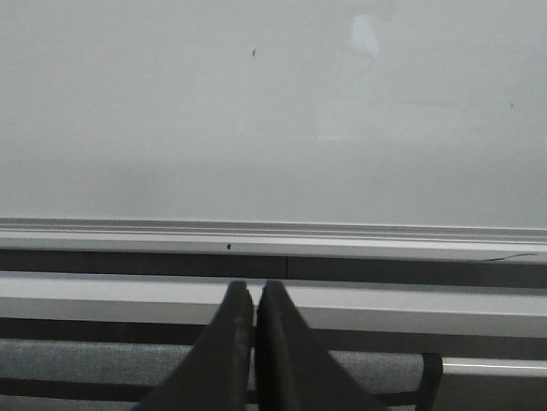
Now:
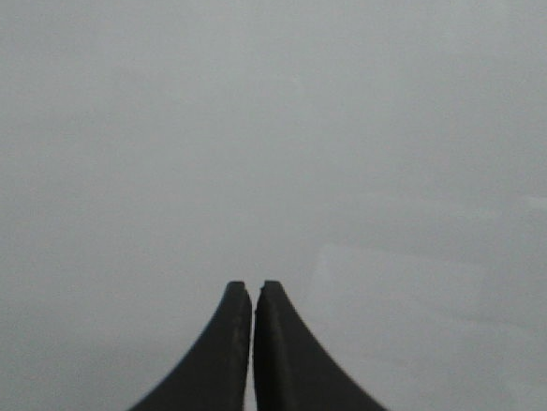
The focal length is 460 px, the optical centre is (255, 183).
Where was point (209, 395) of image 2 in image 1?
on the gripper
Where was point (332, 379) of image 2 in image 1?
on the gripper
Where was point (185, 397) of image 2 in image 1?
on the gripper
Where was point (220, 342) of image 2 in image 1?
on the gripper
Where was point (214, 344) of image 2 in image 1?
on the gripper
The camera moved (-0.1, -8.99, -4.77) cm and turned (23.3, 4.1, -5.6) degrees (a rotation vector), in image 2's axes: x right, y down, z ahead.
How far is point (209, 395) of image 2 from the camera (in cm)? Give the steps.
In image 1: it moves with the camera, so can't triangulate
Depth by eye ≈ 6.8 cm
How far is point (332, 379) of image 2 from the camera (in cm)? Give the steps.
In image 1: it moves with the camera, so can't triangulate
Depth by eye ≈ 7.4 cm
